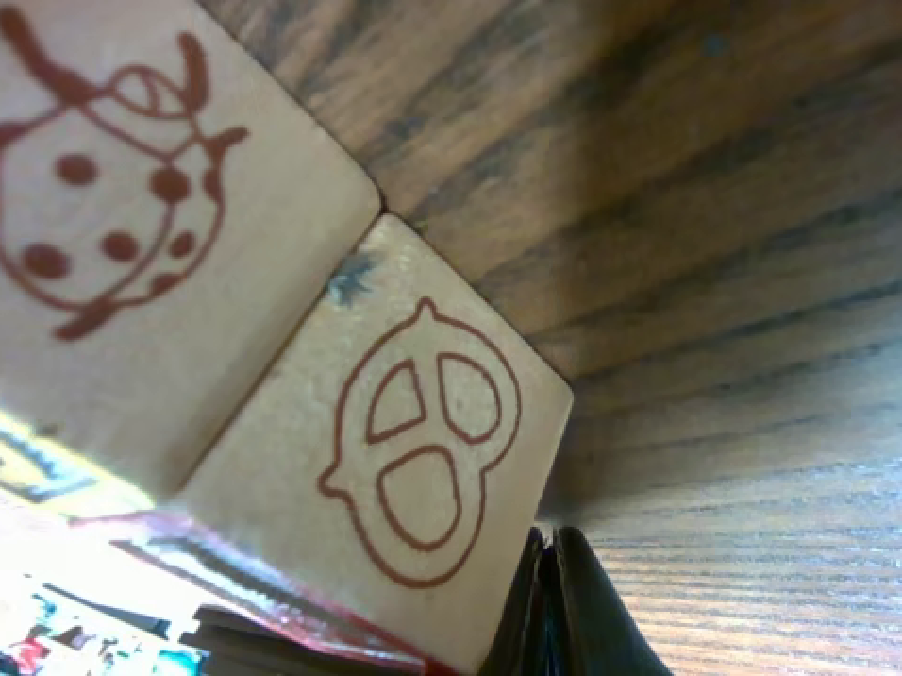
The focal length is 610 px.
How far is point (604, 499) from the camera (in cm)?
8.8
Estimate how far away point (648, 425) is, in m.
0.071
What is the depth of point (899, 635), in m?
0.091
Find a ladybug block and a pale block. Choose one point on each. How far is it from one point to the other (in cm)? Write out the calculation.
Ladybug block: at (99, 216), depth ≈ 3.9 cm
Pale block: at (367, 484), depth ≈ 5.1 cm
Gap across the image ≈ 2.5 cm
Depth gap = 5.1 − 3.9 = 1.2 cm
Straight-line distance = √(gap across the image² + depth gap²) = √(2.5² + 1.2²) = 2.8 cm
